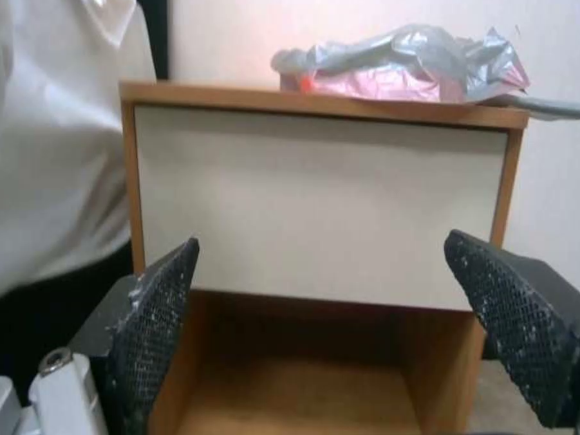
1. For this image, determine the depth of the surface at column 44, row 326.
roughly 34.3 centimetres
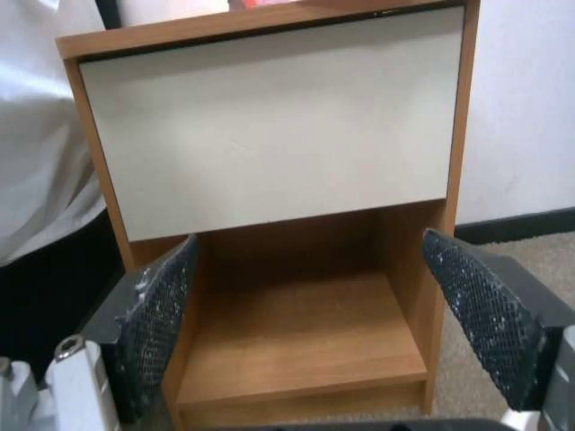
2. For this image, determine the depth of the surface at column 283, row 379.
roughly 45.3 centimetres
